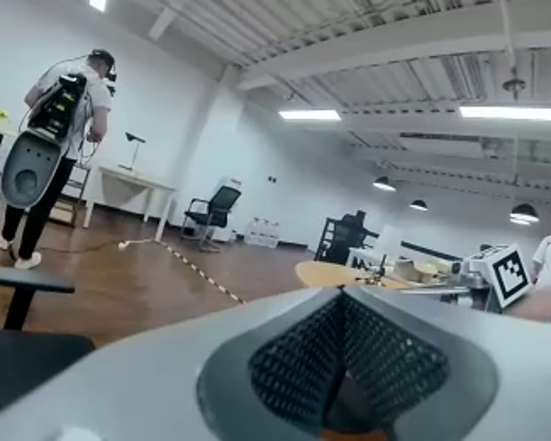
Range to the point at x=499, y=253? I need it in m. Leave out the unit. 0.272
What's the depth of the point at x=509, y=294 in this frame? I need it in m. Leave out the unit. 0.249
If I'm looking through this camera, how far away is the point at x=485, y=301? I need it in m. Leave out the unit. 0.266
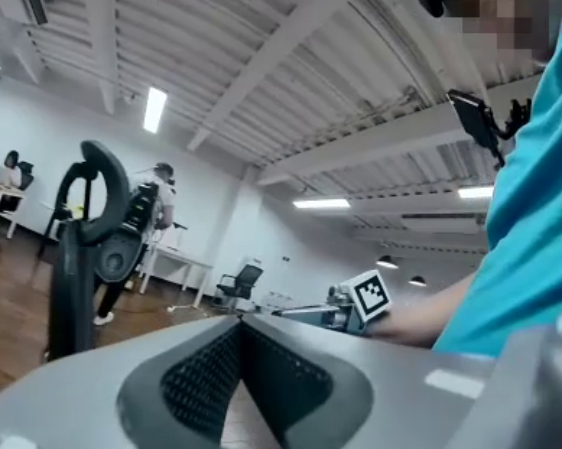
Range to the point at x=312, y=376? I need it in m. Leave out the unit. 0.068
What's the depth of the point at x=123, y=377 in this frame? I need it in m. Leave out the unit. 0.047
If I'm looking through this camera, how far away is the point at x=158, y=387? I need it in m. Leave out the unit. 0.048
